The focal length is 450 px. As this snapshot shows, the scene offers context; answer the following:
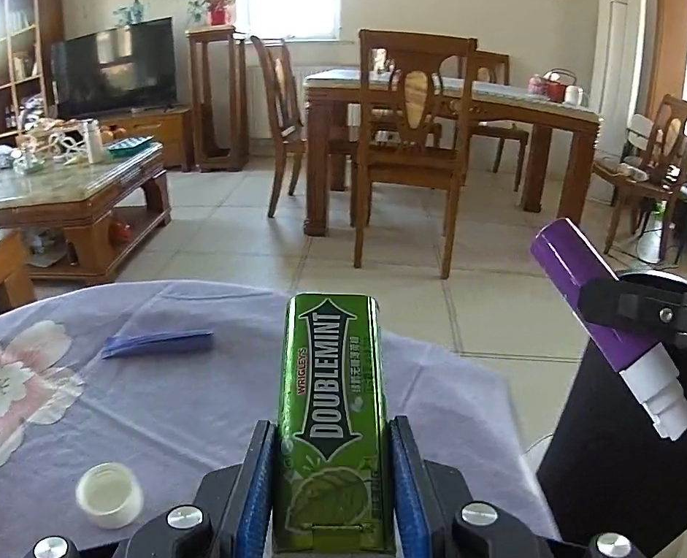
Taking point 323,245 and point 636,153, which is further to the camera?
point 636,153

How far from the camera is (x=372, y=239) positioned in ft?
7.261

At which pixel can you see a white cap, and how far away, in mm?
[109, 495], 198 mm

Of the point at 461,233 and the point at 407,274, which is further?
the point at 461,233

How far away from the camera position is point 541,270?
2.033m

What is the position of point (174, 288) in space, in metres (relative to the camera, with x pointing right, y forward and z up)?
(-0.153, 0.392, -0.007)

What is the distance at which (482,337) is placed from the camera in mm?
1549

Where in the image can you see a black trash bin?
(635,440)

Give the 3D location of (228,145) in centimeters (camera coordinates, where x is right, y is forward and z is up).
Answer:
(-89.1, 337.6, 106.2)

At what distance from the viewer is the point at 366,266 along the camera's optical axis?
6.469 feet

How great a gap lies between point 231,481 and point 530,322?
1.737 metres

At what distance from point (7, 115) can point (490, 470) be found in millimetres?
4748

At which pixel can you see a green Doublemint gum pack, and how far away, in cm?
[333,418], 9.9 cm

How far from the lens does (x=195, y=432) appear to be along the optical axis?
256 mm

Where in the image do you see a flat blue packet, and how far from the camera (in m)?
(157, 341), 0.323 m

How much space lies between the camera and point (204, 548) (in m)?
0.066

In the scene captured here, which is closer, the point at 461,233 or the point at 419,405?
the point at 419,405

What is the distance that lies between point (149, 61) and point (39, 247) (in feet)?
6.458

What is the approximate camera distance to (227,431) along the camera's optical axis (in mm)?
259

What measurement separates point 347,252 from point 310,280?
0.311 metres

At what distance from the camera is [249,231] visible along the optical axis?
7.460ft

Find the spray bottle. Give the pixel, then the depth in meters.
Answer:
(573, 261), 0.167 meters
